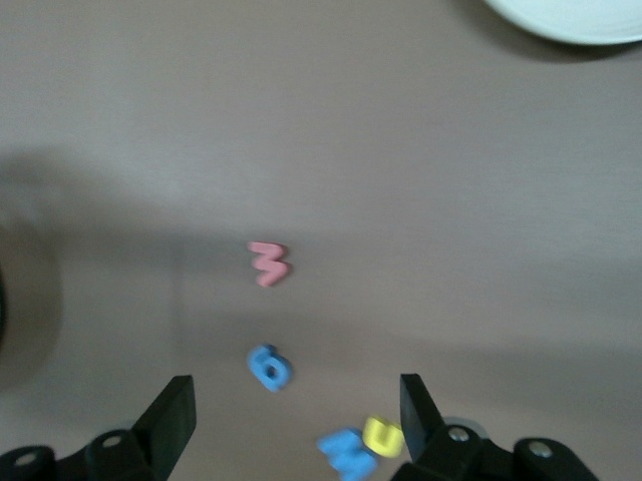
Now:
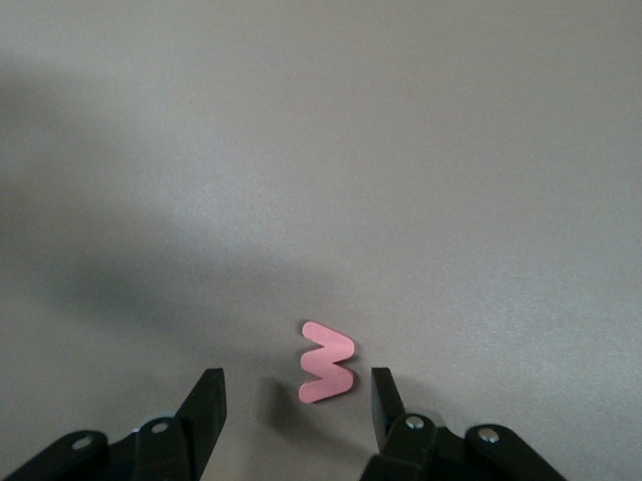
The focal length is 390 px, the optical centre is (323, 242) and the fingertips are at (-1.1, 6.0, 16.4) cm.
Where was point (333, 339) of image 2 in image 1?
[269, 248]
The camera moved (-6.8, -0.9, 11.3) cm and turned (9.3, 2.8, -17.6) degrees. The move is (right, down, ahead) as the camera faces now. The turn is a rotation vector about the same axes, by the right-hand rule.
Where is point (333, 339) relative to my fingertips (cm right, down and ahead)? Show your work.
In image 1: (269, 248)
Lens distortion: small
Corrected for the turn = (269, 248) rotated by (-9.3, -2.8, 17.6) degrees = (240, 291)
Shift in x = 240 - 333 = -93 px
Pixels from centre = 240 - 323 = -83 px
Depth = (focal length × move right - pixels from centre × move ahead) / shift = (390 × (-6.8) - (-83) × 11.3) / (-93) = (-2652 - (-937.9)) / (-93) = -1714.1 / (-93) = 18.4 cm
Right of the camera = (x - centre x) × depth / focal length = (333 - 323) × 18.4 / 390 = 0.5 cm
Down from the camera = (y - centre y) × depth / focal length = (339 - 242) × 18.4 / 390 = 4.6 cm
Offset = (right, down, depth) - fingertips = (0.5, 4.6, 18.4) - (-1.1, 6.0, 16.4) = (1.6, -1.4, 2.0) cm
Between the fingers? no
